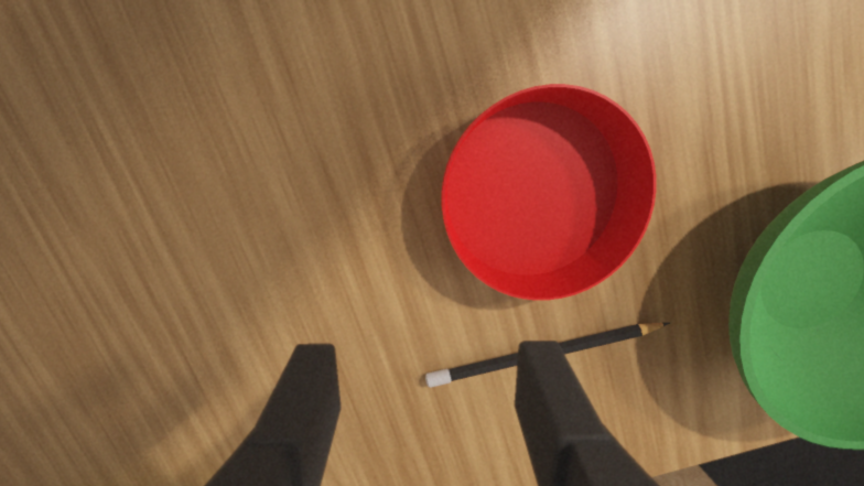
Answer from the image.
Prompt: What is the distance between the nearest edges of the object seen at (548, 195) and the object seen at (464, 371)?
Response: About 1.4 in

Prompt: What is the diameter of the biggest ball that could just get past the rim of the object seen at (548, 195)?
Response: About 3.4 in

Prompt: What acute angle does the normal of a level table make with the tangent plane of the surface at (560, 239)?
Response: About 90°

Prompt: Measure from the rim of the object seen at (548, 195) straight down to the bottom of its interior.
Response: About 1.0 in

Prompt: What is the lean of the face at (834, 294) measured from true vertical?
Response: About 90°

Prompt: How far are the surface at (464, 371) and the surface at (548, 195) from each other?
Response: About 3.8 in

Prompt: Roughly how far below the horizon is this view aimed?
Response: About 78°

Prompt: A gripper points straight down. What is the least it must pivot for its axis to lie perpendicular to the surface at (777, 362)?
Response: About 40°

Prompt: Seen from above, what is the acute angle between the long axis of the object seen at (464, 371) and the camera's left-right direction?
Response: About 14°

